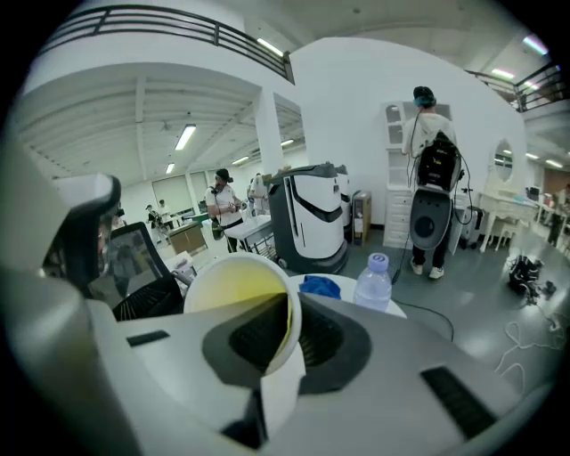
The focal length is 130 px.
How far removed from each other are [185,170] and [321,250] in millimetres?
6315

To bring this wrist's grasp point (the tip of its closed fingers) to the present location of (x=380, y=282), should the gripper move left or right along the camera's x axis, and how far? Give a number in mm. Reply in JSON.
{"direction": "right", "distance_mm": 148}

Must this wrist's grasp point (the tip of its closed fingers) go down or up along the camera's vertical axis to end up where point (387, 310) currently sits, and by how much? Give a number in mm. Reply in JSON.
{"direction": "down", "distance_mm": 158}

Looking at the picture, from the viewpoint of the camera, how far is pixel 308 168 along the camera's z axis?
103.5 centimetres

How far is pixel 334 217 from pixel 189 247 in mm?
3217

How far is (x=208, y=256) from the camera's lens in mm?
2651

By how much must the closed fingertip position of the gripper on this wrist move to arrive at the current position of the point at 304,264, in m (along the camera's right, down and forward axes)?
(0.140, 0.322, 1.206)

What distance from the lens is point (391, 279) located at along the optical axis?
3.460ft

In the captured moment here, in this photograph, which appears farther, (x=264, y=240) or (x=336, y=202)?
(x=264, y=240)

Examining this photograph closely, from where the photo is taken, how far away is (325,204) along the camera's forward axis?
3.555 feet

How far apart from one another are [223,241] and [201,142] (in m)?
2.860

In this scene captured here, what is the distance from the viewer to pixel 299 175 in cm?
104.7

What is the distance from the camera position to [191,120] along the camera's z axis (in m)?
1.847

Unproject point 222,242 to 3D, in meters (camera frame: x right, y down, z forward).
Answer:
(-1.776, 0.416, 3.241)

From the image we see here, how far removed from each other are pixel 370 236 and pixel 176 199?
21.687ft

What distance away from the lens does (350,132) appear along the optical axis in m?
1.698

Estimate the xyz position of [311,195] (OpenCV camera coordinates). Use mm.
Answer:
(166, -253, 1064)

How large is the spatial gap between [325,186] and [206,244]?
10.505 ft

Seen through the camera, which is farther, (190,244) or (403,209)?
(190,244)

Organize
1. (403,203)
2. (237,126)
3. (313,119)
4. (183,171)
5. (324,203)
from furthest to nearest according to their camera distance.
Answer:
1. (183,171)
2. (237,126)
3. (313,119)
4. (403,203)
5. (324,203)

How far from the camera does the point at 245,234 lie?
1.470 metres

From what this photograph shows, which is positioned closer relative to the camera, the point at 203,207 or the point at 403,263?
the point at 403,263

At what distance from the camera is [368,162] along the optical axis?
1.732 m

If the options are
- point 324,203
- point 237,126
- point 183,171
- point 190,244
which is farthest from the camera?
point 183,171

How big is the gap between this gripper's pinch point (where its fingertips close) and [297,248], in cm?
118.4

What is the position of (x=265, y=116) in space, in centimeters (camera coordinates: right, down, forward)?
(-32.5, -143.5, 144.0)

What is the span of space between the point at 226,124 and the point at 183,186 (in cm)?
385.5
